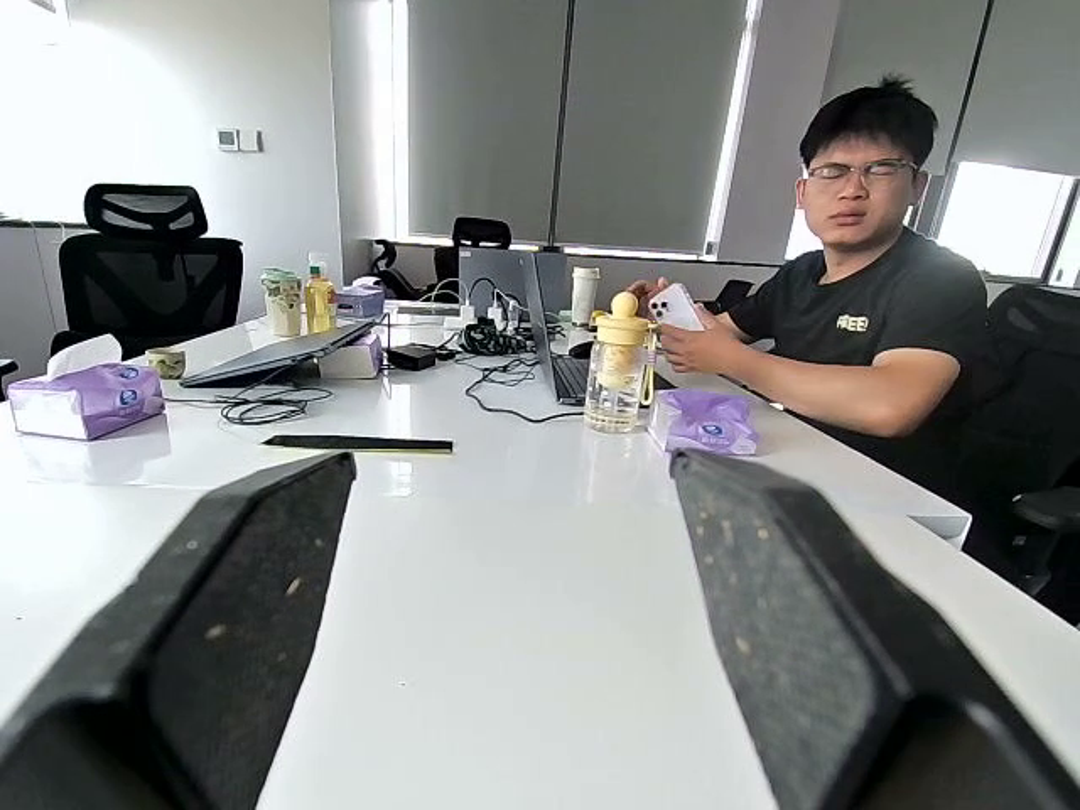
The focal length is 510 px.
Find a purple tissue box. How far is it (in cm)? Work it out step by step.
Position in the image: (88, 404)
Edges: (81, 372), (94, 438)
Apparent size = √((94 − 81)² + (438 − 372)²) = 67 px
Actual size ≈ 8.0 cm
Distance = focal length × actual size ÷ apparent size = 510 × 8.0 ÷ 67 = 60.9 cm
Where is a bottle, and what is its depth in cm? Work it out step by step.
Position in the image: (620, 370)
Edges: (614, 431), (629, 295)
Apparent size = √((629 − 614)² + (431 − 295)²) = 137 px
Actual size ≈ 18.3 cm
Distance = focal length × actual size ÷ apparent size = 510 × 18.3 ÷ 137 = 68.1 cm
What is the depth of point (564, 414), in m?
0.753
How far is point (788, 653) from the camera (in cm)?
6.3
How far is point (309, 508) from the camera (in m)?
0.084
